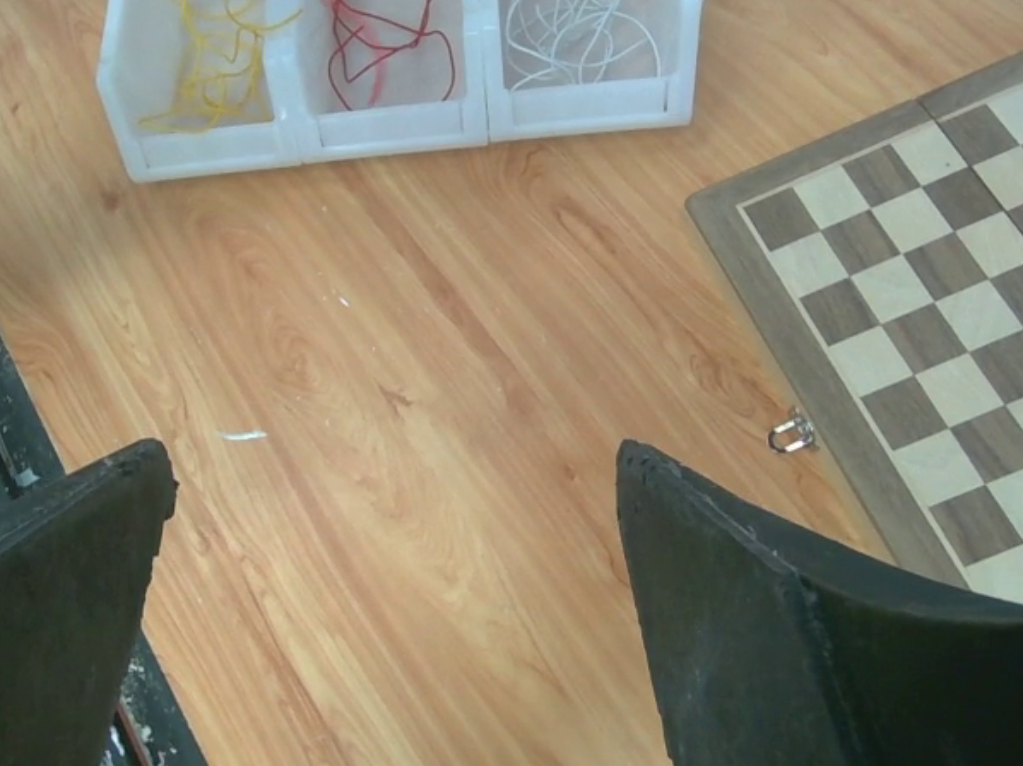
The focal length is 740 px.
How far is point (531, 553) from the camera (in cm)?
41.0
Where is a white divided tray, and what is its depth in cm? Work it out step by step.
Location: (279, 67)
Edge pixels: (98, 73), (693, 73)
Apparent span = 693 − 98 = 595 px
Actual span ≈ 36.3 cm
Distance from the camera = focal length × actual span ÷ apparent span = 740 × 36.3 ÷ 595 = 45.1 cm
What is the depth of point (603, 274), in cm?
44.8
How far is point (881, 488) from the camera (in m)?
0.366
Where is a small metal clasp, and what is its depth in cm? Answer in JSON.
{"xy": [798, 426], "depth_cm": 39.6}
